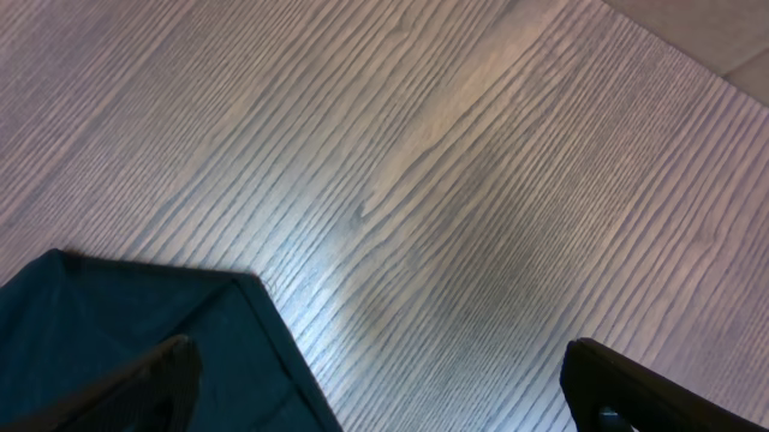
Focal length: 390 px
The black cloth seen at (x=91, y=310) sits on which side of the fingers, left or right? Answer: left
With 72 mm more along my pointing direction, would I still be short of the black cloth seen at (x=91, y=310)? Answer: yes
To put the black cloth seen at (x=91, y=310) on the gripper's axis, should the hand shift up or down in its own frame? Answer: down
